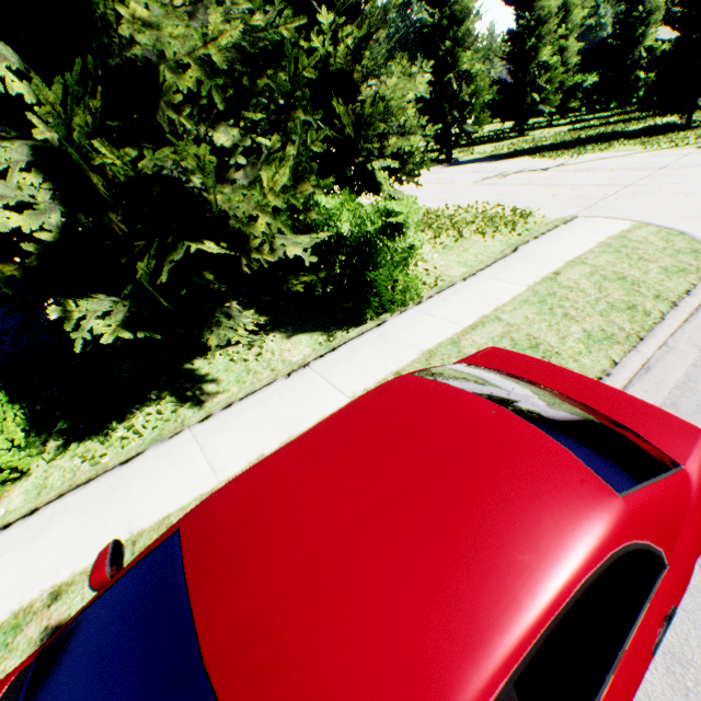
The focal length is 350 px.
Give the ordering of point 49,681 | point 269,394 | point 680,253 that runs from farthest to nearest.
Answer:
point 680,253
point 269,394
point 49,681

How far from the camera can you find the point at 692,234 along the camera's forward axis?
6922mm

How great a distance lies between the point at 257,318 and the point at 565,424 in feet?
20.1

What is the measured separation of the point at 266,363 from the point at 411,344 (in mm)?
2340

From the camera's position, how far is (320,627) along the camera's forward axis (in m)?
1.19

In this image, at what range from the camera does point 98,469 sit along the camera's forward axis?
163 inches

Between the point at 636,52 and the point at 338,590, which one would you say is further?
the point at 636,52

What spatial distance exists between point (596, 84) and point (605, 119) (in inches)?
399

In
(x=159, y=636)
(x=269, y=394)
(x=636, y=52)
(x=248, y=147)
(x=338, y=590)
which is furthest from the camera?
(x=636, y=52)

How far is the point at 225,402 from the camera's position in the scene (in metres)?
4.83

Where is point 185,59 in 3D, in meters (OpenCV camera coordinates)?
(-1.62, -2.86, 3.44)

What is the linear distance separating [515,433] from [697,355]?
425cm

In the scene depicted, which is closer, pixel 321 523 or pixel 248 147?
pixel 321 523

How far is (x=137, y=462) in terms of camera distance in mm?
4145

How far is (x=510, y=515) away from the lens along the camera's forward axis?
1.41 m

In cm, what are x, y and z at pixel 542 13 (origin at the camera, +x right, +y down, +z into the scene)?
(1262, -2212, 2302)

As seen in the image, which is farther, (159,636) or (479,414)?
(479,414)

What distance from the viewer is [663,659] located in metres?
2.15

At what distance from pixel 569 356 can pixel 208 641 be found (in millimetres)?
4710

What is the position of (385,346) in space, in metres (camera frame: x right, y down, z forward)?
(0.53, -0.06, 5.37)

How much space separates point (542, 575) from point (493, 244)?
8527mm

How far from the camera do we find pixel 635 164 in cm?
1314

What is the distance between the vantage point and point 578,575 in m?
1.25
